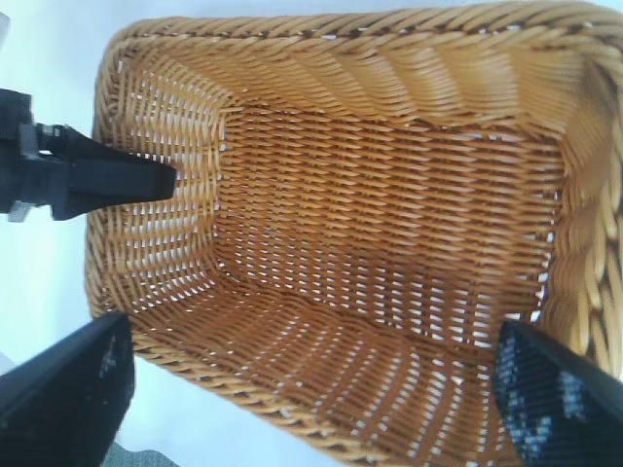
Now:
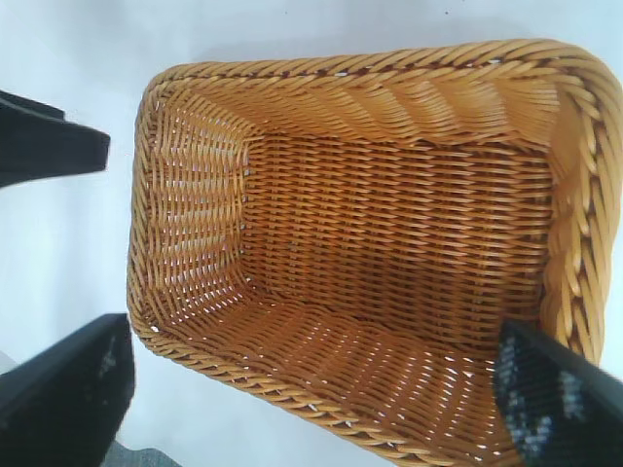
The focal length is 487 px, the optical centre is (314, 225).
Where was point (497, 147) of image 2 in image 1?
[504, 131]
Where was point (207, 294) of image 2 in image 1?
[176, 280]
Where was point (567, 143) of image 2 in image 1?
[589, 129]
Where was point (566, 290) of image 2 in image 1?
[583, 301]
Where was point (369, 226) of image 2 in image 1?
[355, 213]
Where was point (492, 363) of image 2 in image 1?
[484, 369]
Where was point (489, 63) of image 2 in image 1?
[506, 29]
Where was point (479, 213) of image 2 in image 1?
[479, 205]
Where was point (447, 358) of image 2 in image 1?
[435, 362]
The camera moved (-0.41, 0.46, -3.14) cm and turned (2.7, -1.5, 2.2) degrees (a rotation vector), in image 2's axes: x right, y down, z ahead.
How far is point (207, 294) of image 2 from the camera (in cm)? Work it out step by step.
Match in image 1: (176, 280)
Lens distortion: small
With the camera's turn undone = (176, 280) rotated by (-2.7, 1.5, -2.2) degrees = (191, 308)
Shift in x = 191 - 207 = -16 px
Pixels from centre = 191 - 314 = -123 px
Depth = (focal length * move right - pixels from centre * move ahead) / shift = (487 * (-0.41) - (-123) * (-3.14)) / (-16) = (-199.67 - 386.22) / (-16) = -585.89 / (-16) = 36.6 cm
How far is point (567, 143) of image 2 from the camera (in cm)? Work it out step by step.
Match in image 1: (589, 129)
Lens distortion: small
With the camera's turn undone = (589, 129) rotated by (-2.7, 1.5, -2.2) degrees = (600, 141)
Shift in x = 600 - 567 = 33 px
Pixels from centre = 600 - 314 = 286 px
Depth = (focal length * move right - pixels from centre * move ahead) / shift = (487 * (-0.41) - 286 * (-3.14)) / 33 = (-199.67 - (-898.04)) / 33 = 698.37 / 33 = 21.2 cm
